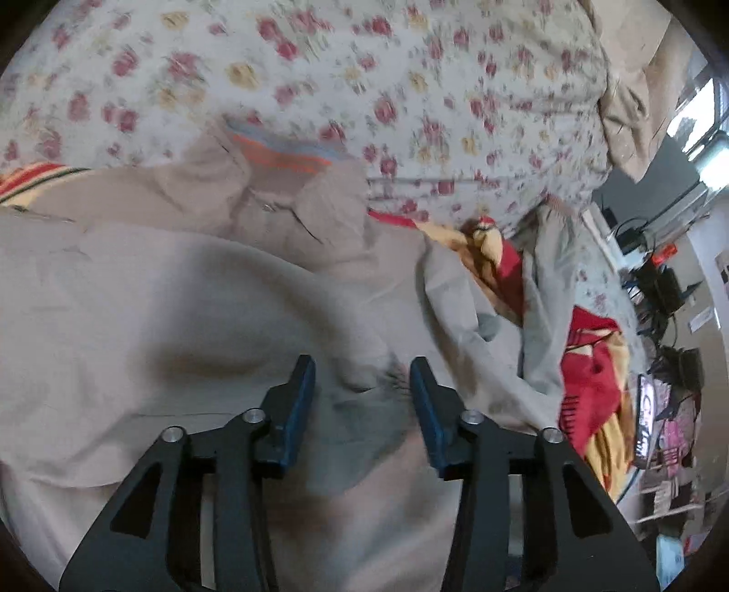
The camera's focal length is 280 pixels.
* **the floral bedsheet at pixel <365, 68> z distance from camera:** 20.3 centimeters
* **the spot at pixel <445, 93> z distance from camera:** 24.7 centimeters
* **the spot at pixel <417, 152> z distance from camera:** 26.9 centimeters
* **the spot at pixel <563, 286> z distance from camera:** 27.6 centimeters
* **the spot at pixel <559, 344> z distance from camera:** 22.0 centimeters
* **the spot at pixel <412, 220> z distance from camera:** 32.7 centimeters
